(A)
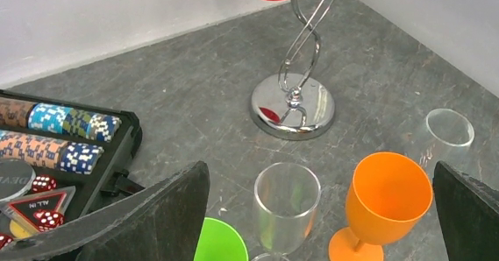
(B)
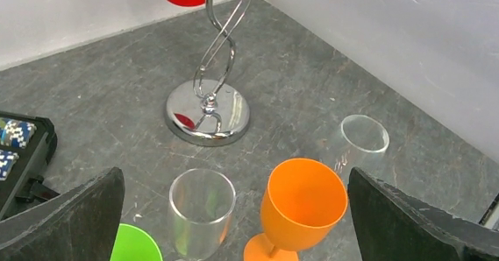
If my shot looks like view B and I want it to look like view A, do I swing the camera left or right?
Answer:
left
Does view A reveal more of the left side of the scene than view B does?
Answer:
yes
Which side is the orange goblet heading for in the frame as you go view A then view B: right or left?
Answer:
left
